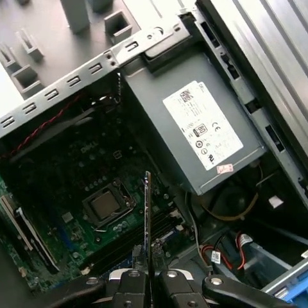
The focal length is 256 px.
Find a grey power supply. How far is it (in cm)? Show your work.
Pixel: (210, 128)
Edge pixels: (162, 70), (225, 178)
Size in the image = √((225 − 162)² + (178 − 70)²) = 125 px
True size ≈ 11.6 cm
Distance from the camera = focal length × true size ÷ size in the image = 256 × 11.6 ÷ 125 = 23.8 cm
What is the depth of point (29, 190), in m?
0.35
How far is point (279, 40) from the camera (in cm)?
40.8
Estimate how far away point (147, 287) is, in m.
0.10
